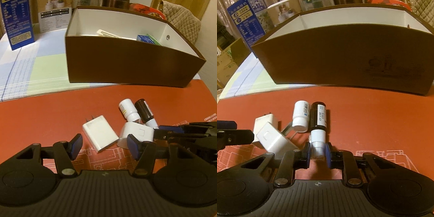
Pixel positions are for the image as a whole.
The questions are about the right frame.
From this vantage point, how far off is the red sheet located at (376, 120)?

approx. 0.181 metres

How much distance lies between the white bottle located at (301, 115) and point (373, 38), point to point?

approx. 0.153 metres

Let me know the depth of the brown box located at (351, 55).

approx. 0.173 metres

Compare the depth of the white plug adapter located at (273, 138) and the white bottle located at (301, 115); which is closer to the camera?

the white plug adapter

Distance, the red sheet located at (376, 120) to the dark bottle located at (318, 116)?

approx. 0.091 metres

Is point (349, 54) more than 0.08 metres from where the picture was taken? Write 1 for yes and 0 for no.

1

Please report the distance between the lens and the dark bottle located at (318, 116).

approx. 0.162 metres

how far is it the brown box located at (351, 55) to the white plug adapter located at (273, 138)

approx. 0.157 metres

